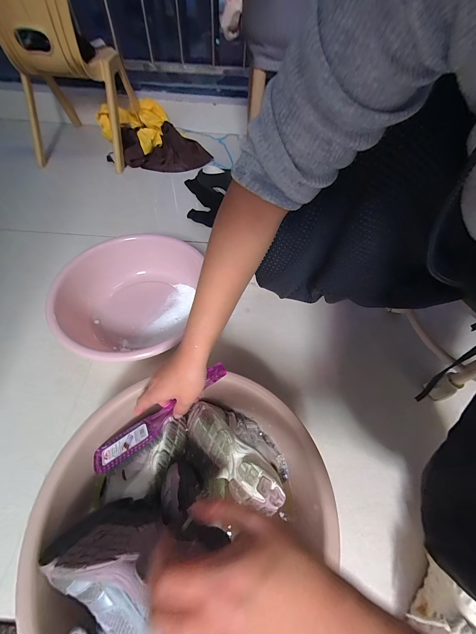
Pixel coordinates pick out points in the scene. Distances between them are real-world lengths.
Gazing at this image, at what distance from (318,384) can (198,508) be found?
0.403 m

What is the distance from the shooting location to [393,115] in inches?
8.15

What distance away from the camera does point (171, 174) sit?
3.408 feet

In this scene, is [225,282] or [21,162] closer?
[225,282]

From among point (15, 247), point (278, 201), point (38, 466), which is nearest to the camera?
point (278, 201)

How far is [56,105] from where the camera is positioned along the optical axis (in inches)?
44.88

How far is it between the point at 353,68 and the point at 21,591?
1.906ft

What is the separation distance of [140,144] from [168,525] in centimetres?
120.7

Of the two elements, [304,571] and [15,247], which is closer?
[304,571]

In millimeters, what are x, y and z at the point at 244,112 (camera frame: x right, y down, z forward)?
(30, -948, 1214)

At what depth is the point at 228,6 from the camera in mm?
657

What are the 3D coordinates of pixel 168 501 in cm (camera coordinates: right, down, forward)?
(-9.4, 24.7, 35.1)

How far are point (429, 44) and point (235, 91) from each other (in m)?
1.336

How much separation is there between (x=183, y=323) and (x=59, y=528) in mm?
403

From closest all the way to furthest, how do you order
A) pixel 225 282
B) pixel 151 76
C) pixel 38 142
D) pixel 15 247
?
pixel 225 282, pixel 15 247, pixel 38 142, pixel 151 76

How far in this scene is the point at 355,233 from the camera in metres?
0.359

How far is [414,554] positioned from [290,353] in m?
0.388

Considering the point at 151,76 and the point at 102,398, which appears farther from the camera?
the point at 151,76

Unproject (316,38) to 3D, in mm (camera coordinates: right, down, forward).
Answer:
(56, -200, 189)

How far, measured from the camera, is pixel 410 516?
44.9 centimetres

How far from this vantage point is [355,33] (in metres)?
0.175

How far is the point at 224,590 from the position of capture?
0.556ft

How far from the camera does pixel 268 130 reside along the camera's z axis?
243mm
